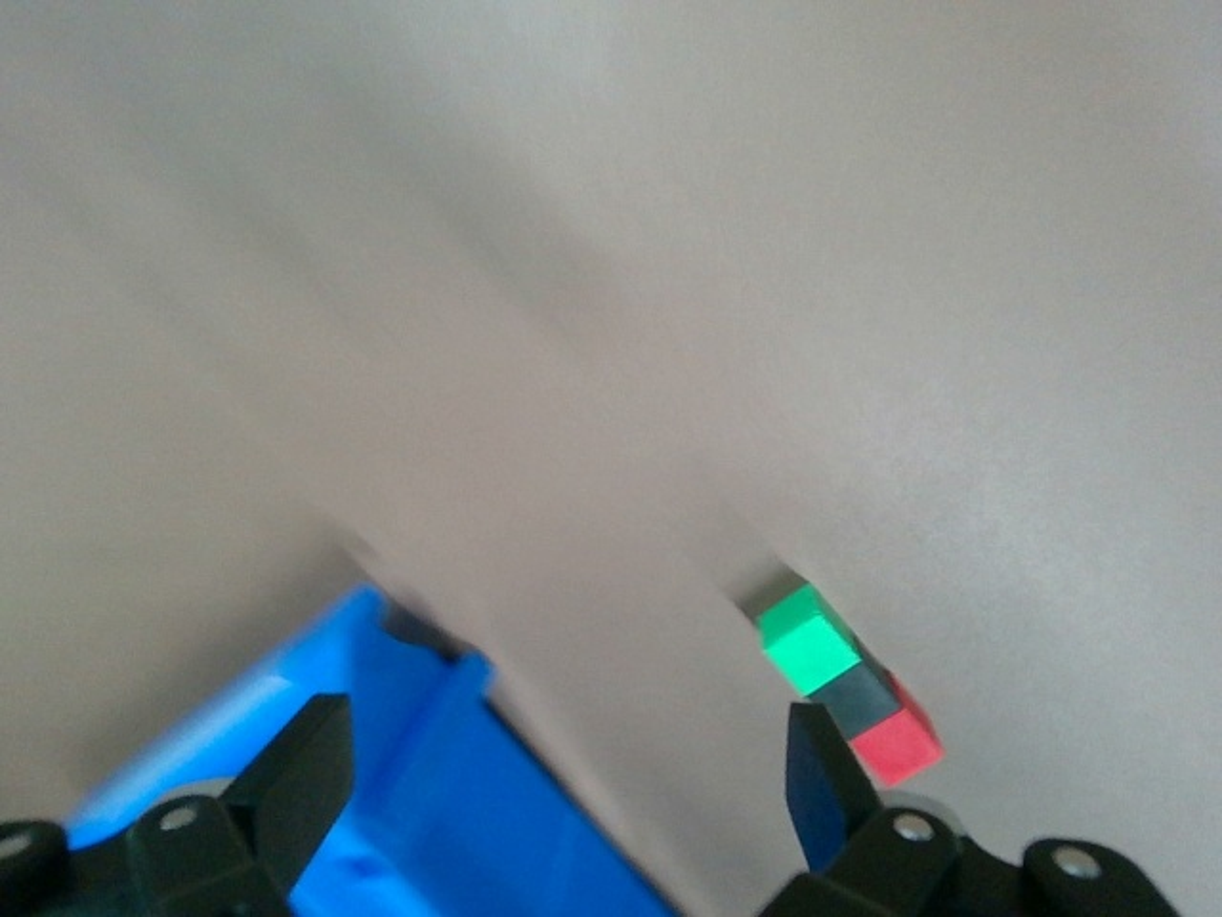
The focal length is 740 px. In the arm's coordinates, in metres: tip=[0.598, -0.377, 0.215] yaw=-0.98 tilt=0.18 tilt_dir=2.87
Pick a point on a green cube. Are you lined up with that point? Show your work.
Green cube: pixel (808, 642)
Spot straight below the gripper: (653, 503)
Gap right in the picture ≈ 0.074 m
Gap up in the picture ≈ -0.055 m
Picture right, in the arm's axes = (cos(yaw), sin(yaw)) = (cos(-0.98), sin(-0.98)) = (0.557, -0.830)
Picture up, in the arm's axes = (-sin(yaw), cos(yaw)) = (0.830, 0.557)
Move = gap right × picture right + gap up × picture up = 0.074 × (0.557, -0.830) + (-0.055) × (0.830, 0.557) = (-0.004, -0.092) m
Goal = tip + move = (0.598, -0.377) + (-0.004, -0.092) = (0.594, -0.469) m
Length of the move = √((-0.004)² + (-0.092)²) = 0.092 m
Lined up (within 0.02 m)? 0.092 ≥ 0.02, so no
